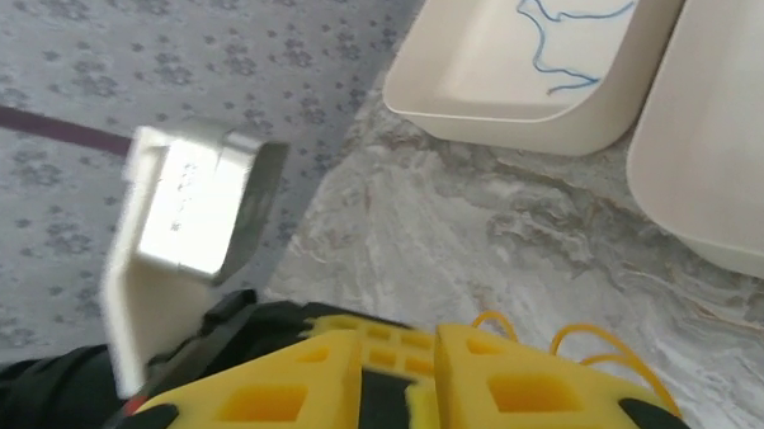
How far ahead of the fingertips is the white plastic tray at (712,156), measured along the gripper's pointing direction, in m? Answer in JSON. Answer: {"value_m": 0.236}
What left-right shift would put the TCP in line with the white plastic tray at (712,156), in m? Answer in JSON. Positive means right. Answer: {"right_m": 0.220}
